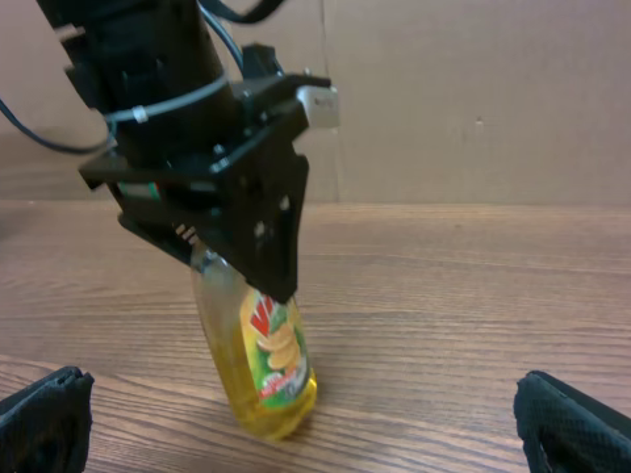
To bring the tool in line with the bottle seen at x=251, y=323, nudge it left.
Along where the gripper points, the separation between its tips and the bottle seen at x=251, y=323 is 11 centimetres.
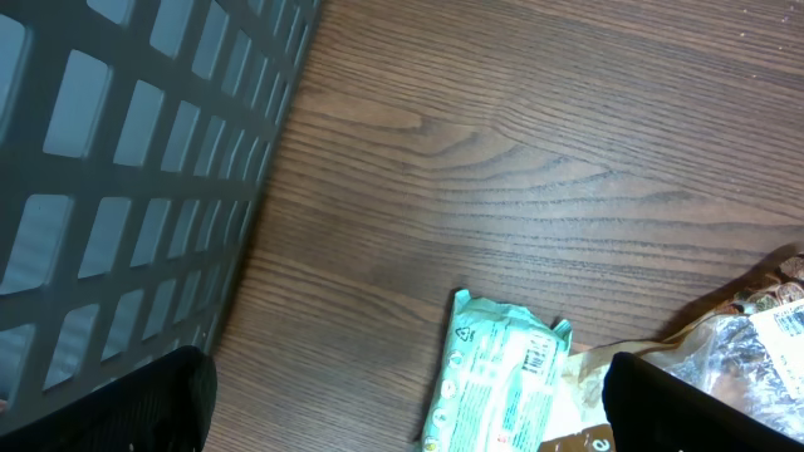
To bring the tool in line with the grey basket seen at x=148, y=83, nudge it left.
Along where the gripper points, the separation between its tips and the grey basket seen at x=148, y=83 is 6 centimetres.
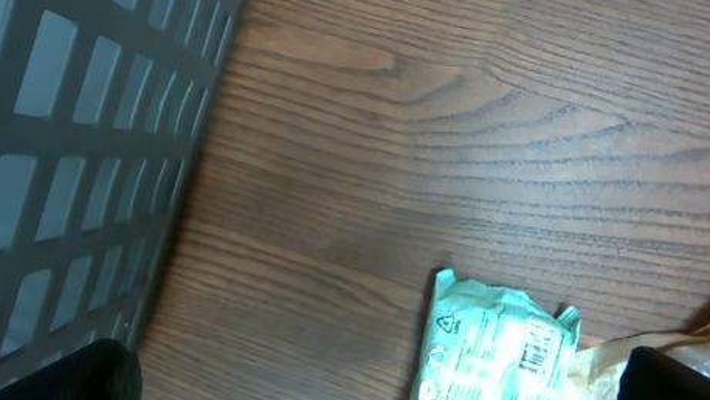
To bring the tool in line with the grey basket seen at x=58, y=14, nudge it left.
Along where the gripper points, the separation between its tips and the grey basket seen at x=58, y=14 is 6 centimetres.
